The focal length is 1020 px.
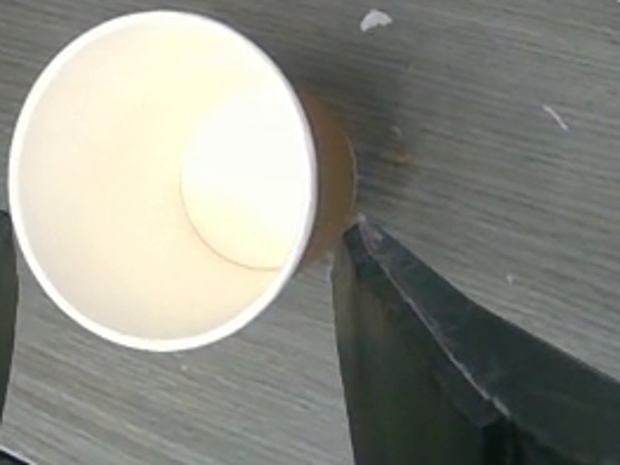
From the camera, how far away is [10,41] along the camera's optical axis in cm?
37.8

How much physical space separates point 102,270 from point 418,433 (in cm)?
20.5

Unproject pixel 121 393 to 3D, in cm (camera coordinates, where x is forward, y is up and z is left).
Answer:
(37.2, -5.8, 6.9)

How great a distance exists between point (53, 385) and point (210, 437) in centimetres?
6.5

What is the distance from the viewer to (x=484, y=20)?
12.81 inches

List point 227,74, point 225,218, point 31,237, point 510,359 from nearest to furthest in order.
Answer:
point 510,359, point 31,237, point 227,74, point 225,218

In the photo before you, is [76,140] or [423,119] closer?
[76,140]

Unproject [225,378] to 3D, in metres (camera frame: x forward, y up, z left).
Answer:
(0.359, -0.050, 0.030)

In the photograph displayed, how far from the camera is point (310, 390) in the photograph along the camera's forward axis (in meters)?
0.35

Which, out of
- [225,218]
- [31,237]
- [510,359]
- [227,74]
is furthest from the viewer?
[225,218]

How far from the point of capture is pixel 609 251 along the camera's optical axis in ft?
1.05

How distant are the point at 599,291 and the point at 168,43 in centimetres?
14.9

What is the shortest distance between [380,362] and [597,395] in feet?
0.10

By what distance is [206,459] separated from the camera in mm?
363

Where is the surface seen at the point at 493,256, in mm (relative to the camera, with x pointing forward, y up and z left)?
(329, -7, -56)

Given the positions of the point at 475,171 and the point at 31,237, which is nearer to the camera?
the point at 31,237

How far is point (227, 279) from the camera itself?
1.077ft

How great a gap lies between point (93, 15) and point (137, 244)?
0.334ft

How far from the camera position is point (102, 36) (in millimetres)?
264

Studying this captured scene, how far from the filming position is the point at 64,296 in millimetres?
273

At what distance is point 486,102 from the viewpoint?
0.33 m

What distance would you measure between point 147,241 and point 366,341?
204 mm
